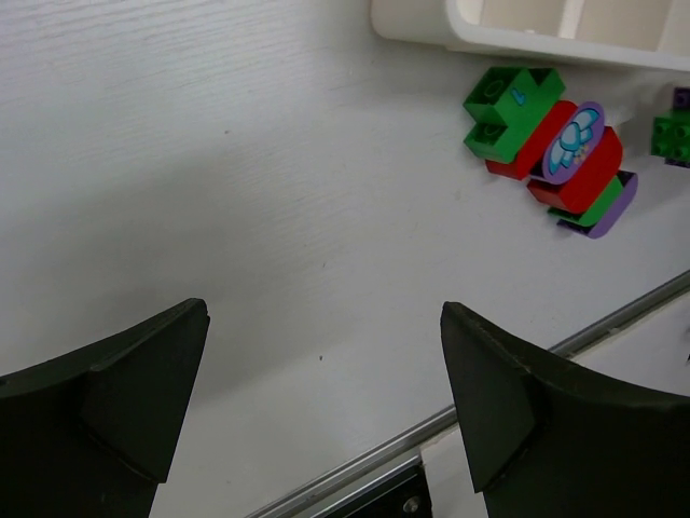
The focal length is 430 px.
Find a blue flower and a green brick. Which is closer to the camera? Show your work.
Blue flower: pixel (571, 146), depth ≈ 30.2 cm
Green brick: pixel (511, 99), depth ≈ 26.8 cm
Depths: 26.8 < 30.2
Closer to the camera: green brick
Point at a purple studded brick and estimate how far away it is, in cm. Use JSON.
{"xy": [629, 178], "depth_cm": 34.3}
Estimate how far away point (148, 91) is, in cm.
21.6
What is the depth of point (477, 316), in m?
0.126
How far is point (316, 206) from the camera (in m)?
0.276
